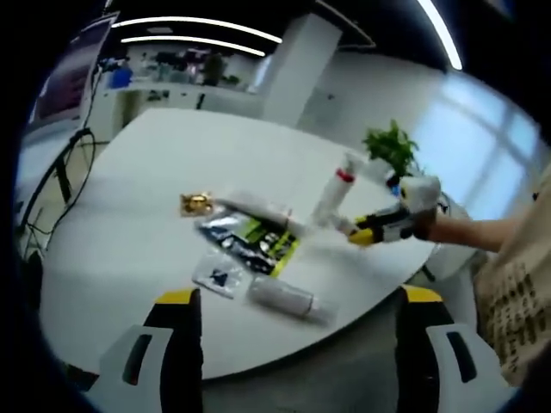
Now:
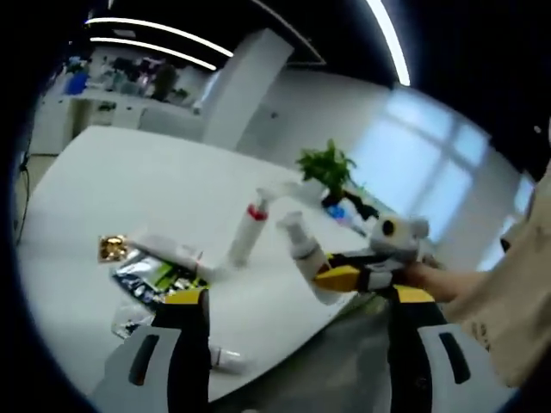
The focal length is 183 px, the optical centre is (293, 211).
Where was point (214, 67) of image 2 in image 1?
[263, 53]
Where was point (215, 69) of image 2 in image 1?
[264, 55]
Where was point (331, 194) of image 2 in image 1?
[395, 174]
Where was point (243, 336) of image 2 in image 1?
[328, 289]
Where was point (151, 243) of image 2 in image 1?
[240, 200]
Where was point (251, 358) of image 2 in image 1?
[336, 309]
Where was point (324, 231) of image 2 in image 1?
hidden
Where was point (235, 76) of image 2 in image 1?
[288, 59]
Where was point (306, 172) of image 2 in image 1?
[371, 151]
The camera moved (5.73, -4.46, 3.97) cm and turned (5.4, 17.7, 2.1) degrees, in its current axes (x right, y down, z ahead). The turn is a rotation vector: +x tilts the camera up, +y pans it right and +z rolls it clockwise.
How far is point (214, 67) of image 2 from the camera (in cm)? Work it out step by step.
In image 1: (263, 53)
Lens distortion: too large to triangulate
Estimated depth: about 369.3 cm
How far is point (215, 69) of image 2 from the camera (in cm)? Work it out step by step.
In image 1: (264, 55)
Lens distortion: too large to triangulate
Estimated depth: about 371.3 cm
